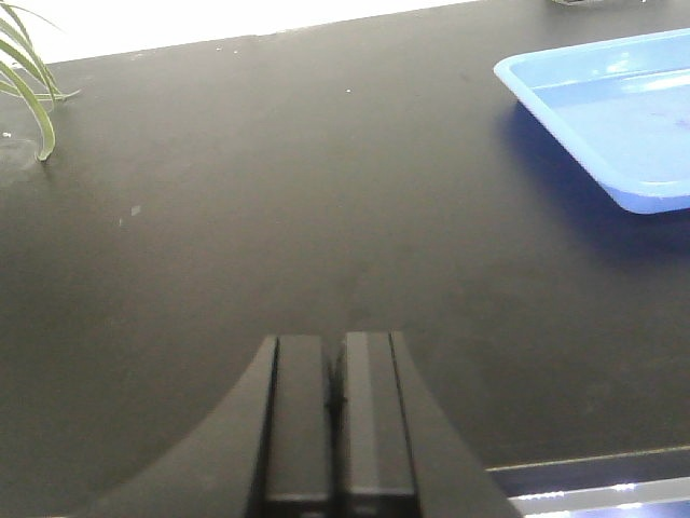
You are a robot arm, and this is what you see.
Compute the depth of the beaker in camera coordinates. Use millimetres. Beaker not visible
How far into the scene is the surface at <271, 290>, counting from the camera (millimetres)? 327
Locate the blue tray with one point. <647, 193>
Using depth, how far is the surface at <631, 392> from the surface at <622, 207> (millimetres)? 147
